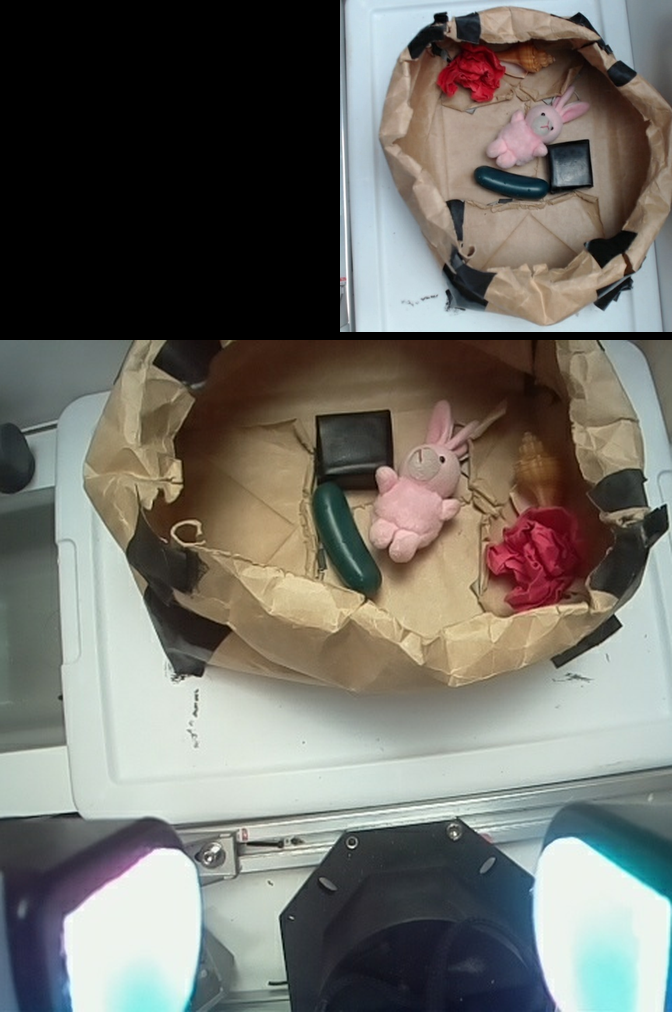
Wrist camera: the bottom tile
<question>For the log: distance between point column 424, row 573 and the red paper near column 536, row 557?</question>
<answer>About 7.3 cm</answer>
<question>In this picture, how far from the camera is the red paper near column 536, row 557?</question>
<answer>About 26.8 cm</answer>
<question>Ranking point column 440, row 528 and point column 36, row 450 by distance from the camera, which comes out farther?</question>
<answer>Point column 36, row 450</answer>
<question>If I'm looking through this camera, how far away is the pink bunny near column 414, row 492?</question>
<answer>About 28.3 cm</answer>
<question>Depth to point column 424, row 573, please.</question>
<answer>About 31.0 cm</answer>
